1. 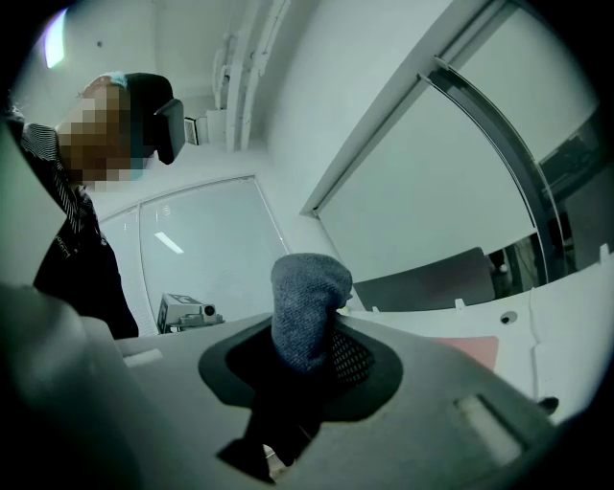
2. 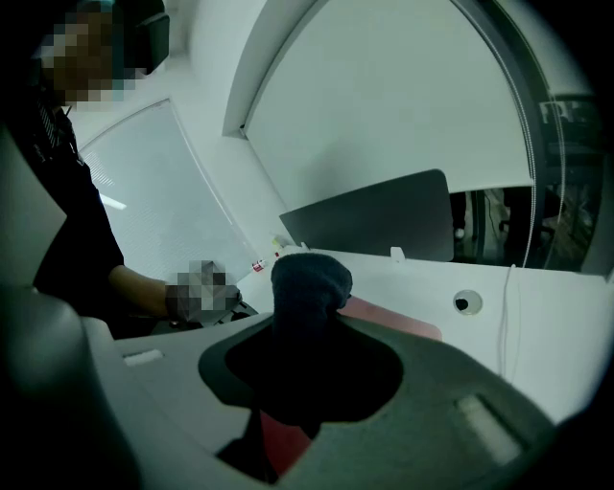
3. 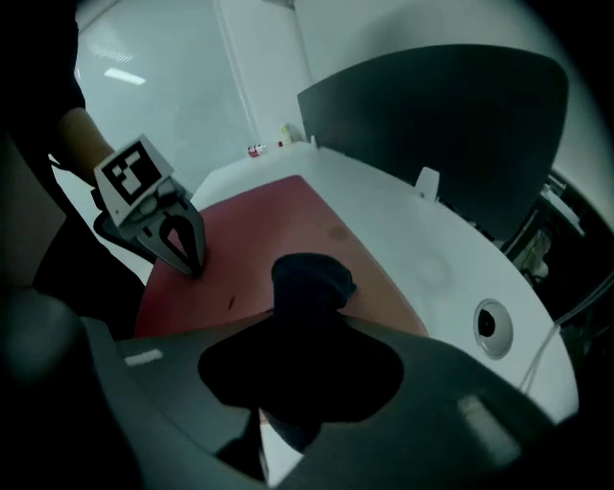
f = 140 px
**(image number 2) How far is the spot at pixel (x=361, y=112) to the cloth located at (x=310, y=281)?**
The actual distance between the spot at pixel (x=361, y=112) and the cloth located at (x=310, y=281) is close to 22.2 inches.

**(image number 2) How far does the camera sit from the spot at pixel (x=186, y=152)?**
Measured from the camera, the spot at pixel (x=186, y=152) is 29.4 inches away.

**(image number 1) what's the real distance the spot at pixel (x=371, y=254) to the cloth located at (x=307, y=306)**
The vector from the spot at pixel (x=371, y=254) to the cloth located at (x=307, y=306) has a length of 41.7 inches.

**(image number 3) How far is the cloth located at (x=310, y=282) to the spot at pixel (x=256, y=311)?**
Measured in 3D, the distance from the cloth located at (x=310, y=282) to the spot at pixel (x=256, y=311) is 3.3 inches.

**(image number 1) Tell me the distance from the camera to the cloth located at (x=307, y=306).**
The cloth located at (x=307, y=306) lies at roughly 3.1 inches from the camera.

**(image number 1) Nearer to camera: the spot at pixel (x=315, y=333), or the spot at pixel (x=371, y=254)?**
Of the two, the spot at pixel (x=315, y=333) and the spot at pixel (x=371, y=254), the one nearest the camera is the spot at pixel (x=315, y=333).

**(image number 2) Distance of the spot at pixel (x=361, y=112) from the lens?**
The spot at pixel (x=361, y=112) sits 14.4 inches from the camera.

